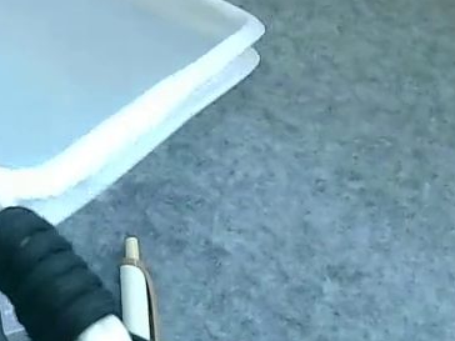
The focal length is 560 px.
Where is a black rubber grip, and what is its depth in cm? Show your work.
Pixel: (43, 274)
Edge pixels: (12, 302), (74, 251)
Size in the image = sqrt((74 - 12)^2 + (302 - 251)^2) = 80 px
True size: about 1.6 cm
Distance = focal length * true size / size in the image = 560 * 1.6 / 80 = 11.2 cm
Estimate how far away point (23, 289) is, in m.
0.110
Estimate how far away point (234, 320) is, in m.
0.237
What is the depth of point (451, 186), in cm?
27.3
